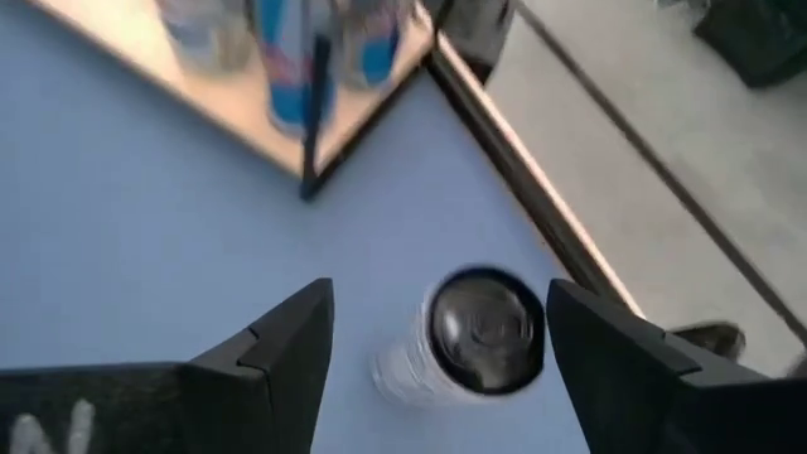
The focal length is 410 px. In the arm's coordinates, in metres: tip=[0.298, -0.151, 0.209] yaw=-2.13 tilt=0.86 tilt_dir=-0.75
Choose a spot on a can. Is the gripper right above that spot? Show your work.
Can: at (467, 360)
Spot straight below the gripper: (361, 387)
Error right in the picture ≈ 0.022 m
Error up in the picture ≈ -0.007 m, ignoring height (the point only appears above the landing spot because of the viewpoint)
Picture right, in the arm's axes = (cos(yaw), sin(yaw)) = (cos(-2.13), sin(-2.13)) = (-0.531, -0.848)
Picture up, in the arm's axes = (-sin(yaw), cos(yaw)) = (0.848, -0.531)
Move = error right · picture right + error up · picture up = 0.022 · (-0.531, -0.848) + (-0.007) · (0.848, -0.531) = (-0.018, -0.015) m
Target = tip + move = (0.298, -0.151) + (-0.018, -0.015) = (0.280, -0.166) m
Length of the move = √((-0.018)² + (-0.015)²) = 0.023 m
Lined up (within 0.02 m)? 0.023 ≥ 0.02, so no
